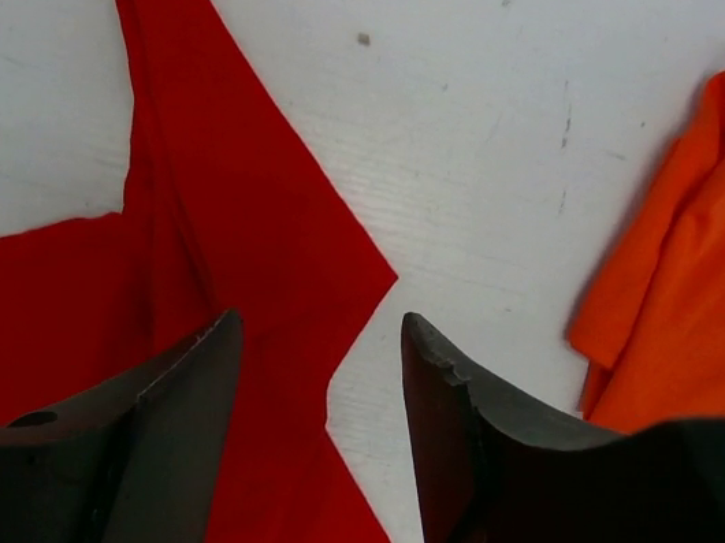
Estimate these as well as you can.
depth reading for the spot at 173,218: 22.5 centimeters.
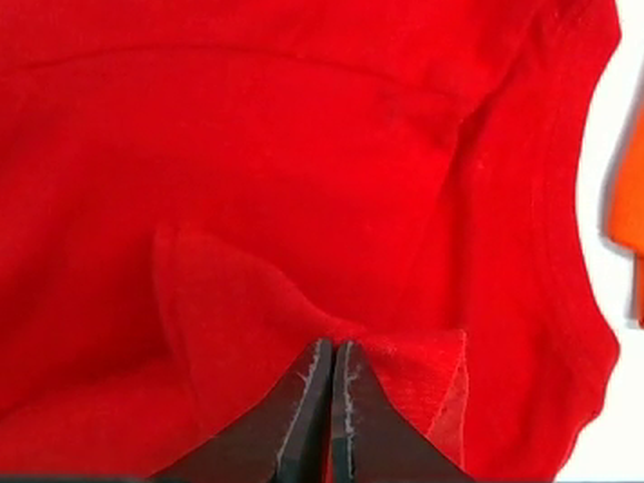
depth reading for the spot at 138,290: 27.0 centimeters.
